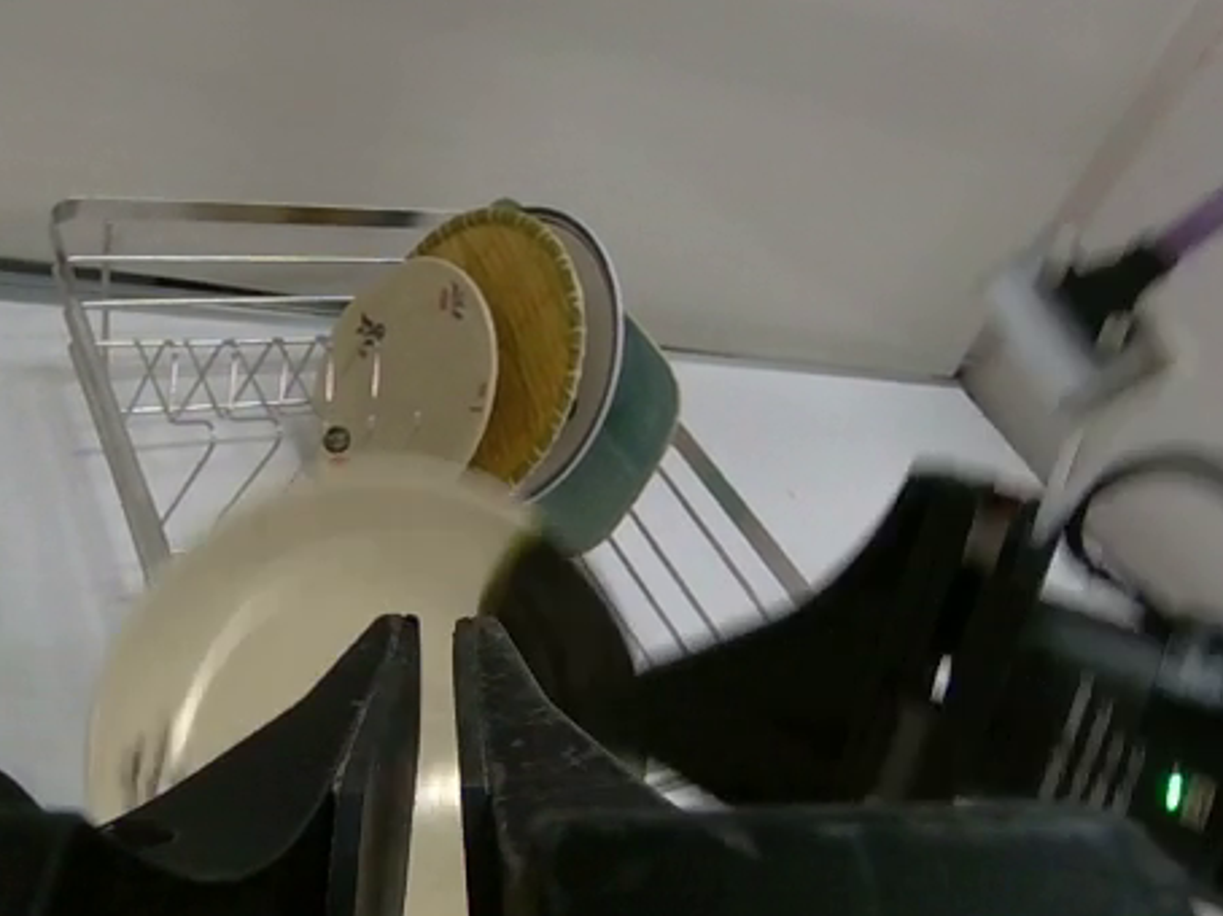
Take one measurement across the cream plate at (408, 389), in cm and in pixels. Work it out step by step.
Actual size ≈ 11.0 cm
Edges: (409, 450), (413, 259)
Apparent size = √((413 − 409)² + (450 − 259)²) = 191 px
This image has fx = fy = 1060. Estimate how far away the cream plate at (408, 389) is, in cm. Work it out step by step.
Distance from the camera = focal length × actual size ÷ apparent size = 1060 × 11.0 ÷ 191 = 61.0 cm
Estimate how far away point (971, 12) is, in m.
0.762
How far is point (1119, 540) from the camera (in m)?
0.905
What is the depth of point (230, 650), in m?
0.283
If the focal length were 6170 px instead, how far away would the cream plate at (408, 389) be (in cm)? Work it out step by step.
Distance from the camera = focal length × actual size ÷ apparent size = 6170 × 11.0 ÷ 191 = 355.3 cm
